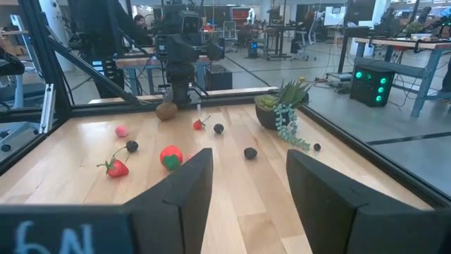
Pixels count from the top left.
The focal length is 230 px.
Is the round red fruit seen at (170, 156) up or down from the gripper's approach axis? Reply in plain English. For pointing at the round red fruit seen at (170, 156), the required vertical shift in the end effector's frame is down.
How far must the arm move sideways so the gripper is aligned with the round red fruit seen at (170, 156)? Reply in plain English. Just about 4.3 inches left.
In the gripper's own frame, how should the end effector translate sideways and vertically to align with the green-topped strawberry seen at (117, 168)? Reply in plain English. Move the gripper 8.0 inches left and 6.2 inches down.
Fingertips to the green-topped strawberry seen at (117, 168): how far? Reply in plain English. Approximately 14.4 inches.
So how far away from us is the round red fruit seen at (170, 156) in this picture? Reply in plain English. Looks like 16.3 inches.
